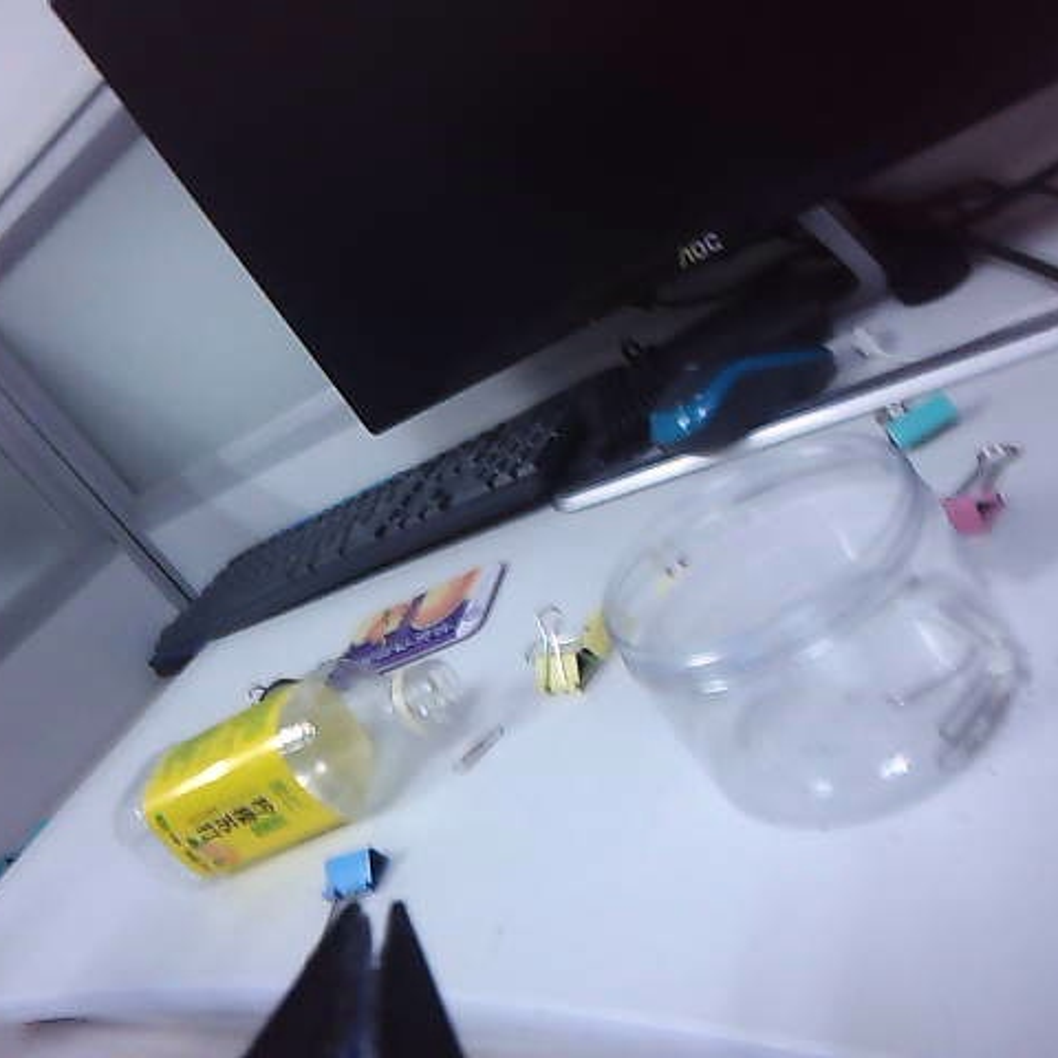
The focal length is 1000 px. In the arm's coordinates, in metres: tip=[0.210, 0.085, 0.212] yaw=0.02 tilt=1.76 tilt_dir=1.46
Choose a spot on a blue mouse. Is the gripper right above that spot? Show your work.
Blue mouse: at (737, 384)
Where the gripper would land: below the image
Gap right in the image ≈ 0.093 m
Gap up in the image ≈ 0.405 m
Image right, in the arm's axes = (cos(yaw), sin(yaw)) = (cos(0.02), sin(0.02)) = (1.000, 0.020)
Image up, in the arm's axes = (-sin(yaw), cos(yaw)) = (-0.020, 1.000)
Move = gap right × image right + gap up × image up = 0.093 × (1.000, 0.020) + 0.405 × (-0.020, 1.000) = (0.085, 0.407) m
Goal = tip + move = (0.210, 0.085) + (0.085, 0.407) = (0.295, 0.492) m
Length of the move = √(0.085² + 0.407²) = 0.416 m
Lined up (within 0.02 m)? 0.416 ≥ 0.02, so no
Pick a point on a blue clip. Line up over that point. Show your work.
Blue clip: at (351, 873)
Where the gripper would land: below the image
Gap right in the image ≈ -0.142 m
Gap up in the image ≈ 0.251 m
Image right, in the arm's axes = (cos(yaw), sin(yaw)) = (cos(0.02), sin(0.02)) = (1.000, 0.020)
Image up, in the arm's axes = (-sin(yaw), cos(yaw)) = (-0.020, 1.000)
Move = gap right × image right + gap up × image up = -0.142 × (1.000, 0.020) + 0.251 × (-0.020, 1.000) = (-0.147, 0.248) m
Goal = tip + move = (0.210, 0.085) + (-0.147, 0.248) = (0.063, 0.333) m
Length of the move = √((-0.147)² + 0.248²) = 0.288 m
Already lined up (within 0.02 m)? 0.288 ≥ 0.02, so no
